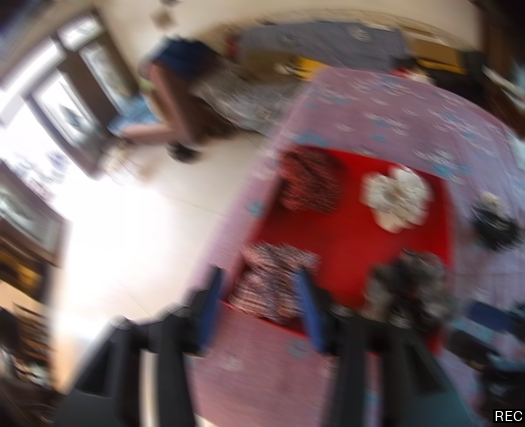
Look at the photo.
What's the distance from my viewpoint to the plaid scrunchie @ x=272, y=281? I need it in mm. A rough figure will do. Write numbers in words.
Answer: one hundred eighty-seven millimetres
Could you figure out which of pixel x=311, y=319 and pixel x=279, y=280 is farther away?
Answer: pixel x=279, y=280
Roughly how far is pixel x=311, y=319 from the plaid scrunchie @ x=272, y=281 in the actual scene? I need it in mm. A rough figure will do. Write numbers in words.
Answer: one hundred nine millimetres
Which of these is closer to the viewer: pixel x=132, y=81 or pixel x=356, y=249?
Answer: pixel x=356, y=249
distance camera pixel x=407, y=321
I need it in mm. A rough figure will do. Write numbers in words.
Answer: sixty millimetres
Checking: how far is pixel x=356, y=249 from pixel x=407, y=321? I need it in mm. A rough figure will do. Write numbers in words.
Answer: one hundred sixty-five millimetres
